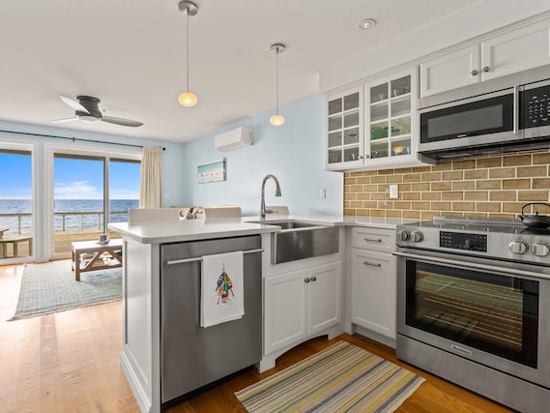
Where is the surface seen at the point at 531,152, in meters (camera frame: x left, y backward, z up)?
(-1.70, -1.97, 0.36)

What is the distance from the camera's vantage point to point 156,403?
1.46 metres

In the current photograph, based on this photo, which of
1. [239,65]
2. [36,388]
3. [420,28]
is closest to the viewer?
[36,388]

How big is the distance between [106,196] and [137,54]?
4137mm

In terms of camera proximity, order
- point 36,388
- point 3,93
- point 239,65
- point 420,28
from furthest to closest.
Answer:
point 3,93 → point 239,65 → point 420,28 → point 36,388

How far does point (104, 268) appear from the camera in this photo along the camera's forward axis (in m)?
4.01

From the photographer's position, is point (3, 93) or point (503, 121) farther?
point (3, 93)

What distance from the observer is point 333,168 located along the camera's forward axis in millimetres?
2878

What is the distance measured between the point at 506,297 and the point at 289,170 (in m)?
2.77

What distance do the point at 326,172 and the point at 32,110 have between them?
4.28m

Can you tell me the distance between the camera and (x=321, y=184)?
3.49 metres

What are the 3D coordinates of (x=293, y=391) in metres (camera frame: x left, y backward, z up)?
(-0.11, -1.72, -1.08)

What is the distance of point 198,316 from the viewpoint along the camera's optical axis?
1.56 meters

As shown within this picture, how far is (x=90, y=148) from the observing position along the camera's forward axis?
5621mm

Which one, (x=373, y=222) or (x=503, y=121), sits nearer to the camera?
(x=503, y=121)

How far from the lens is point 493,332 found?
1.65 metres

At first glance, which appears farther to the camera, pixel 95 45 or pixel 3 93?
pixel 3 93

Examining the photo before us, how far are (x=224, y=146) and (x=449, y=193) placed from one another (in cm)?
359

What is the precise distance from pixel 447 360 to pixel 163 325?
1685 millimetres

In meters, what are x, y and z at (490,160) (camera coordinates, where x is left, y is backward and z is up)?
(-1.56, -2.14, 0.34)

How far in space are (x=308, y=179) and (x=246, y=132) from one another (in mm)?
1498

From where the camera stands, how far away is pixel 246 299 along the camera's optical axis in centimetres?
178

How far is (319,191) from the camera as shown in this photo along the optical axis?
11.5 ft
